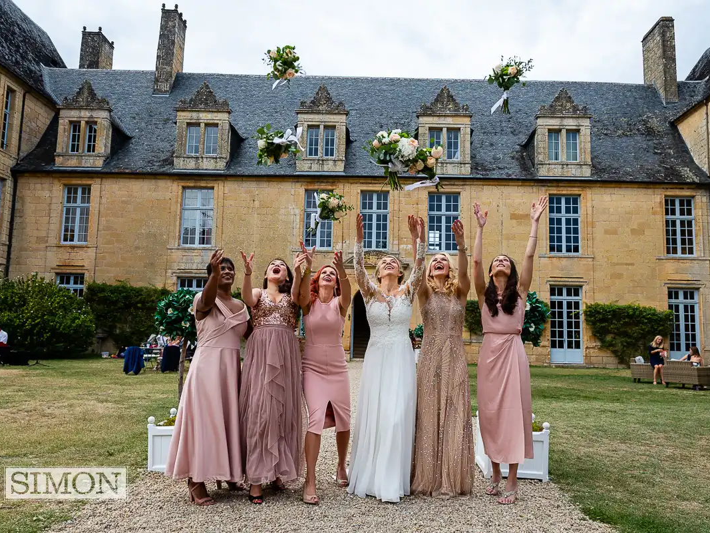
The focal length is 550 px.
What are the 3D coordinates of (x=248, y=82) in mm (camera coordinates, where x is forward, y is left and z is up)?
(22694, 4322, 7458)

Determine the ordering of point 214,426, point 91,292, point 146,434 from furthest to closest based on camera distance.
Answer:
point 91,292
point 146,434
point 214,426

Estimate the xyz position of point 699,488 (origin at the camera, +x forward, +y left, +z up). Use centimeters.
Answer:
(448, -283, -182)

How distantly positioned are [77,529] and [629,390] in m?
11.0

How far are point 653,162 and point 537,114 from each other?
14.4ft

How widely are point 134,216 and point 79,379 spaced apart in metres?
8.82

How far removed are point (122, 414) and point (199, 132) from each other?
1407 cm

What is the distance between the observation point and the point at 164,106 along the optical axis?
2158cm

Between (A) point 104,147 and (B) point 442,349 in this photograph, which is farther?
(A) point 104,147

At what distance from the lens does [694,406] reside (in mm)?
9147

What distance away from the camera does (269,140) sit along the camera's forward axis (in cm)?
492

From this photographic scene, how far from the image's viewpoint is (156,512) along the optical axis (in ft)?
12.5

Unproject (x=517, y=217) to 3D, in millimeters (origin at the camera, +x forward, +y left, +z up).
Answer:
(18694, -5518, 1663)

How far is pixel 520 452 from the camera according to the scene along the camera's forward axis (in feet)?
13.7

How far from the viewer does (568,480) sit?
4708 millimetres

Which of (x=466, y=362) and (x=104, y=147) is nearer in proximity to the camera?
(x=466, y=362)

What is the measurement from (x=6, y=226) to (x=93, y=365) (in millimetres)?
6980

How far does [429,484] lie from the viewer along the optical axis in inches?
166

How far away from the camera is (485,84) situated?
22.4m

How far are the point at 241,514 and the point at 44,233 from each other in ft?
60.3

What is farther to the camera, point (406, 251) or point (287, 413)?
point (406, 251)

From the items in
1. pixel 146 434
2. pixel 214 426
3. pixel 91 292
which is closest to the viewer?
pixel 214 426

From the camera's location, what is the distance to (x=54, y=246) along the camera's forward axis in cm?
1908
